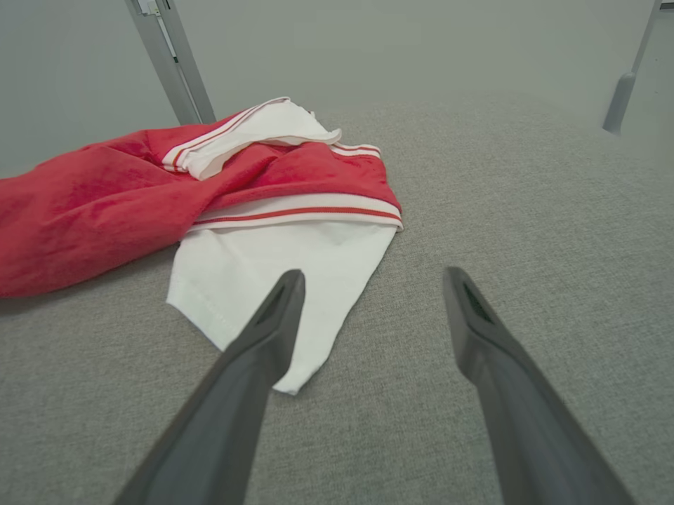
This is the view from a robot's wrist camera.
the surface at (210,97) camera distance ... 28.3 in
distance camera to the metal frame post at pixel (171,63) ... 26.1 in
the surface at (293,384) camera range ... 6.3 in
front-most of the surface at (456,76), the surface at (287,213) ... the surface at (287,213)
